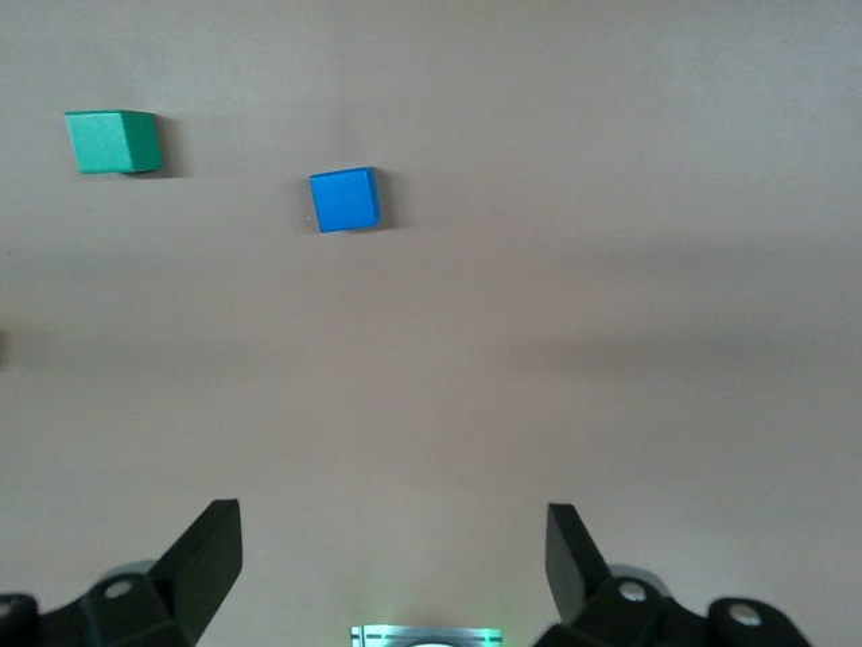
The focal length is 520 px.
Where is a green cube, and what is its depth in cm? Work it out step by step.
Pixel: (115, 140)
Edge pixels: (113, 109), (113, 173)
Apparent size = 173 - 109 = 64 px
Physical size ≈ 5.1 cm
Depth = focal length · physical size / apparent size = 520 · 5.1 / 64 = 41.4 cm
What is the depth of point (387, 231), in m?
0.503
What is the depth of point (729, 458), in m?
0.573
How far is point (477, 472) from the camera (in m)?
0.587
